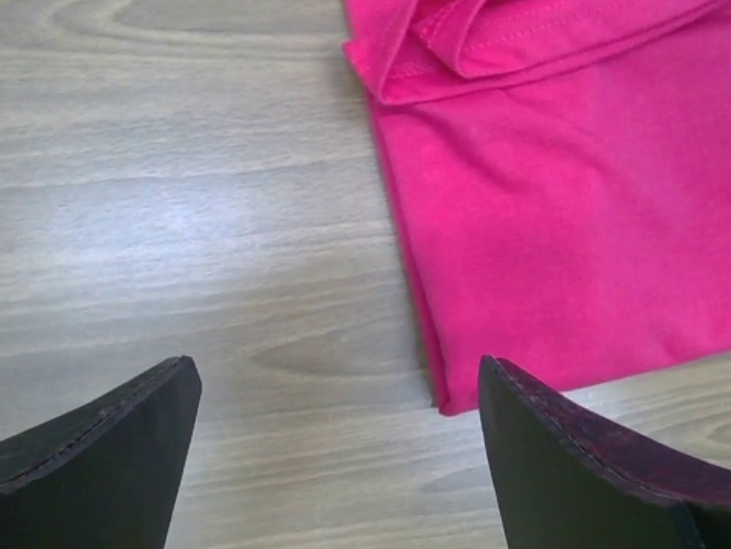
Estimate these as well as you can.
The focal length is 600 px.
distance camera pixel [667, 358]
Measure in meters.
Answer: 0.268 m
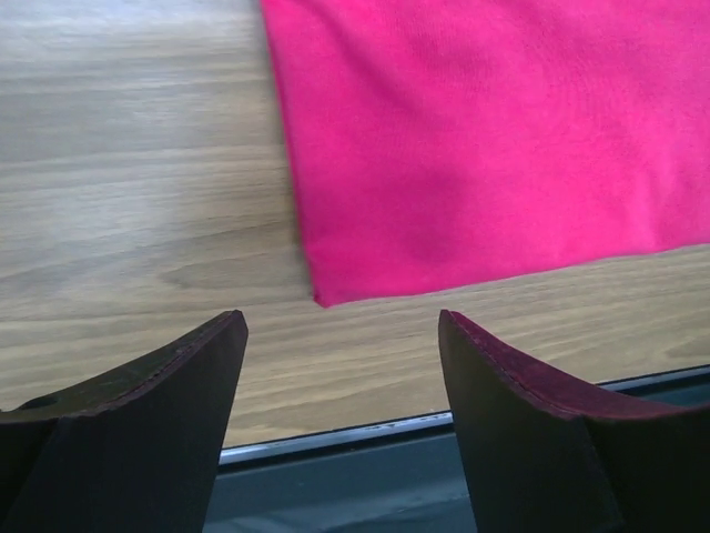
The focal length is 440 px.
distance camera pixel [511, 58]
Measure in meters.
Answer: 0.180 m
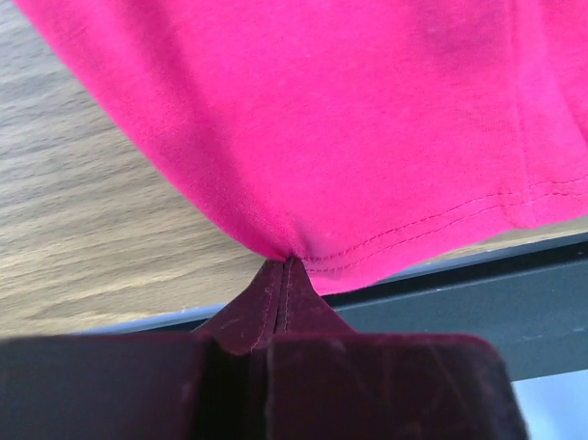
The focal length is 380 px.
distance camera pixel [540, 251]
Measure in meters.
Answer: 0.158 m
